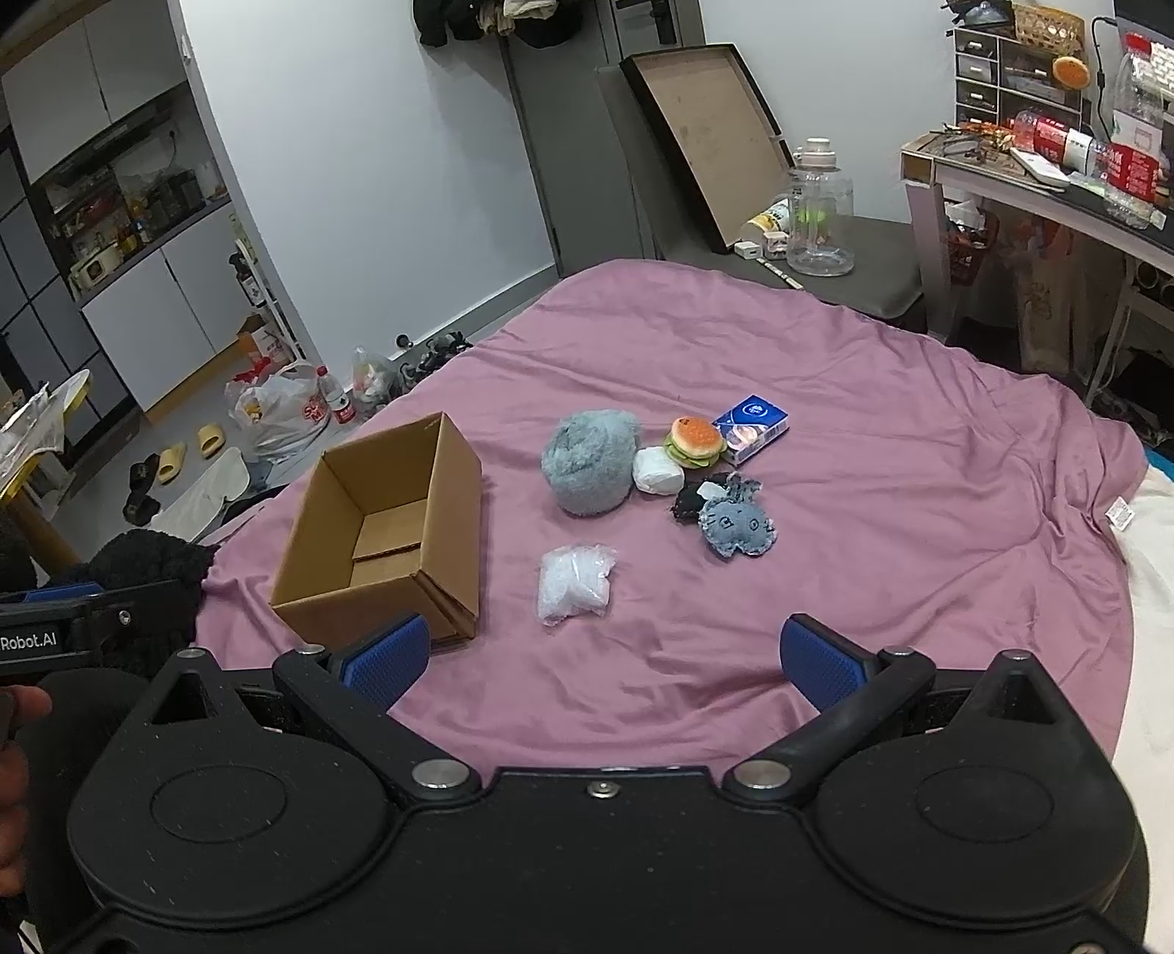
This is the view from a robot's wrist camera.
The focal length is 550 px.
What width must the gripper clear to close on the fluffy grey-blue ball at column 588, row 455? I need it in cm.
~7.7 centimetres.
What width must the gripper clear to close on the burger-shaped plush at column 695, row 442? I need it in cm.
~4.8 centimetres.
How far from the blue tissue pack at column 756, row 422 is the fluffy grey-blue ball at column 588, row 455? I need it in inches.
~6.4 inches.
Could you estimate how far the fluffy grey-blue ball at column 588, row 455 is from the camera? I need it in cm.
~43.5 centimetres.
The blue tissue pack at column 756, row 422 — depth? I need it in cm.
~48.5 centimetres.
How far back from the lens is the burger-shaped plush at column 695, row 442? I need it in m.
~0.456 metres.
